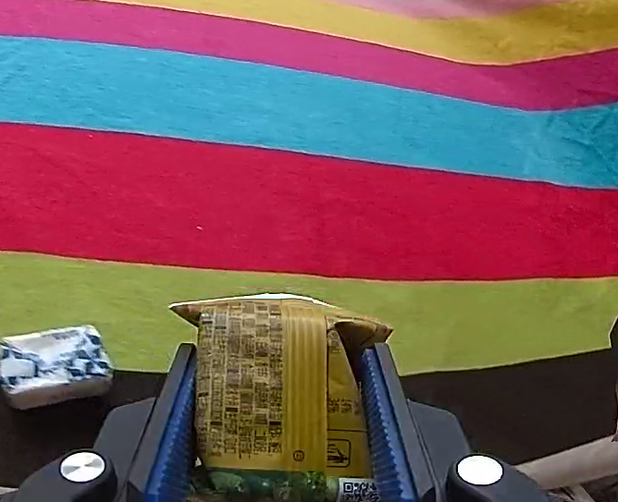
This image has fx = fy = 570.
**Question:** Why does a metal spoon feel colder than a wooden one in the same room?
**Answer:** Metal conducts heat away from your hand faster than wood does.

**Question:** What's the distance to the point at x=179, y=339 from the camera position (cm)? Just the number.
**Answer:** 19.9

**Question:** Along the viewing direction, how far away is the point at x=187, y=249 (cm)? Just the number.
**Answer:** 22.2

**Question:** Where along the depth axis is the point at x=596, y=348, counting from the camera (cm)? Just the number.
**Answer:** 26.3

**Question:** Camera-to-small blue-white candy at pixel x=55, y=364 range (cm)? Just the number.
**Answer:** 16.4

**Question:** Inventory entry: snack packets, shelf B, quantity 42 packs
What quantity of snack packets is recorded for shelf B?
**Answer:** 42 packs

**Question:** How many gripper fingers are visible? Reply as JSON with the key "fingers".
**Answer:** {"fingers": 2}

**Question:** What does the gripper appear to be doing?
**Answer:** Gripping a packet

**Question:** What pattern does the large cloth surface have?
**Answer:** Wide colourful stripes

